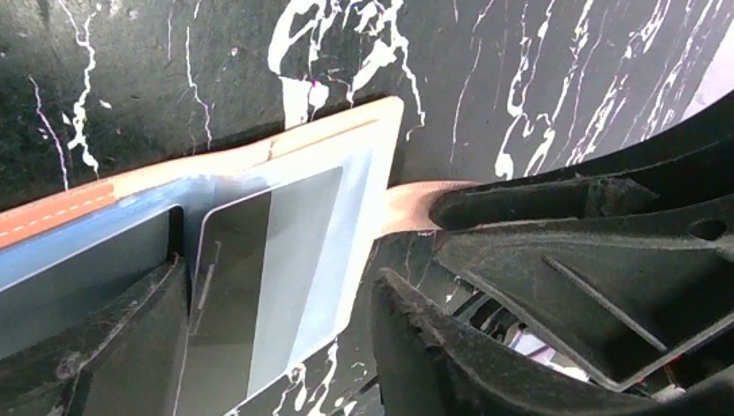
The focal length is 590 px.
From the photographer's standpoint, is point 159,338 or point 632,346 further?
point 632,346

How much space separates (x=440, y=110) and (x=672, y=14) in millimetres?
254

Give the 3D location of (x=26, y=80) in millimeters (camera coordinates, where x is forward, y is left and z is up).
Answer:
(96, 61, 23)

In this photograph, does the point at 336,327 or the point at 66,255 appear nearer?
the point at 66,255

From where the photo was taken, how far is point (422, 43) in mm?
191

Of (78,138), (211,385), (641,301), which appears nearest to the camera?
(78,138)

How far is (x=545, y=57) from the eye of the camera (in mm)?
274

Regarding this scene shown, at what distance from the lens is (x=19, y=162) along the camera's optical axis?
0.103 m

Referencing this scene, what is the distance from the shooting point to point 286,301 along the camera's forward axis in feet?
0.619

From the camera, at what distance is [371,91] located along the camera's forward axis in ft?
0.595

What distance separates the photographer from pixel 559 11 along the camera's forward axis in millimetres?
259

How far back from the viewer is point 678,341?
203 mm

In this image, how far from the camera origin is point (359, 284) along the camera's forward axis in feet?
0.806

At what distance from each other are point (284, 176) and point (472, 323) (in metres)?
0.281

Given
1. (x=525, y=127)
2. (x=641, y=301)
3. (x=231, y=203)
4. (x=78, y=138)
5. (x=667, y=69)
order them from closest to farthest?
(x=78, y=138)
(x=231, y=203)
(x=641, y=301)
(x=525, y=127)
(x=667, y=69)

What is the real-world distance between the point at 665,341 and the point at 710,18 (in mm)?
376

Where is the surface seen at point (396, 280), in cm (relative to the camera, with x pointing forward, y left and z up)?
(13.6, -0.6, -1.6)

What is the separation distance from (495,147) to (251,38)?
0.572 ft

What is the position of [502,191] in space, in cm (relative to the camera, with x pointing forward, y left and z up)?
(22.5, -4.9, 0.6)

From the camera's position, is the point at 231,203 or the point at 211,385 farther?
the point at 211,385

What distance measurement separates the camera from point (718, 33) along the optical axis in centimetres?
53.8

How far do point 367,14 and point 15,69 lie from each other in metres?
0.096

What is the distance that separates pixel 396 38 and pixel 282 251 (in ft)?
0.238
